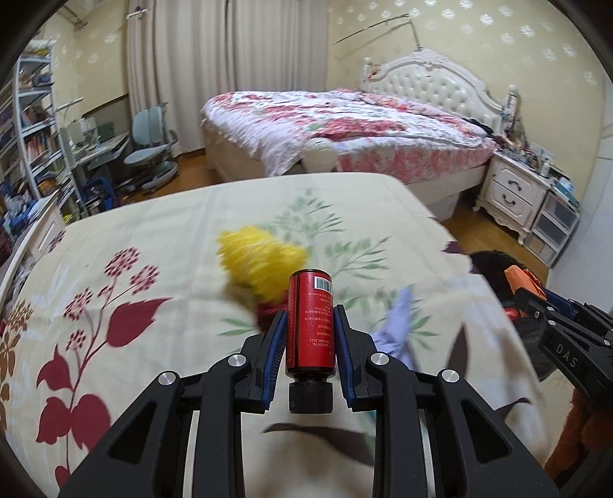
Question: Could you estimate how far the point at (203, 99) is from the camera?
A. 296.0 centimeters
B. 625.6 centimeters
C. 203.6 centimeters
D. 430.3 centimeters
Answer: C. 203.6 centimeters

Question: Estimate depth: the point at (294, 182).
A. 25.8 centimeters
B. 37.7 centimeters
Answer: B. 37.7 centimeters

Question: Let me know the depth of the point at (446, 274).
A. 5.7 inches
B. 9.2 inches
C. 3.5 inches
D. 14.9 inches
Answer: B. 9.2 inches

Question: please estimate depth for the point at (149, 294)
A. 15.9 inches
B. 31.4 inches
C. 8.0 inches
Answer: C. 8.0 inches

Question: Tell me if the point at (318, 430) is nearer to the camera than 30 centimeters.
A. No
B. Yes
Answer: B. Yes

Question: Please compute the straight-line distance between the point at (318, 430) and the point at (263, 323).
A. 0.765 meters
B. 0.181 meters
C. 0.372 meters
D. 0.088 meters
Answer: D. 0.088 meters

